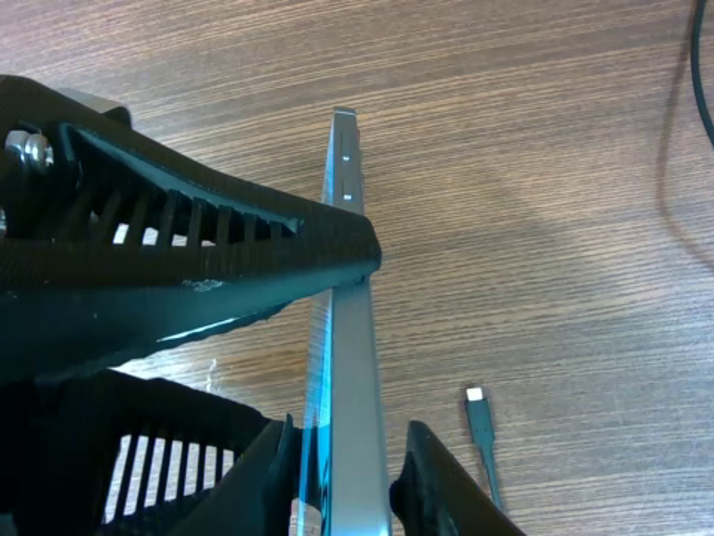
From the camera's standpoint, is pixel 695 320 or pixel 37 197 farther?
pixel 695 320

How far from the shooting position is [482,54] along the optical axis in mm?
285

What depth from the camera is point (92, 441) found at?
0.436ft

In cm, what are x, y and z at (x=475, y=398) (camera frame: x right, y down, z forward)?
(6.4, 7.1, 26.3)

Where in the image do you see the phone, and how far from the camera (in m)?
[351,298], 0.088 m

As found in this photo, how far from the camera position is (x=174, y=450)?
141 mm

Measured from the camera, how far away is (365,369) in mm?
76

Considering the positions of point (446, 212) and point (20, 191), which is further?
point (446, 212)

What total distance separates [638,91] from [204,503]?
0.310 m

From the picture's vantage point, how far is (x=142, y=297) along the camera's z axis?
64mm

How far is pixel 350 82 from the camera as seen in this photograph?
28.8 centimetres

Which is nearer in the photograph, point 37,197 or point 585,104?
point 37,197

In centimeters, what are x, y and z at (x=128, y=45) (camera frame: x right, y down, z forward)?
(-14.4, -14.0, 29.9)

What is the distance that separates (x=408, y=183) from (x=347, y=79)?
0.074 metres

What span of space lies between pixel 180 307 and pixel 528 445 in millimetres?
243

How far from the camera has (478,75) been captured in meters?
0.284

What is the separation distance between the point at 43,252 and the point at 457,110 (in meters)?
0.260

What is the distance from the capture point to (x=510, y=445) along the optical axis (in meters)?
0.262
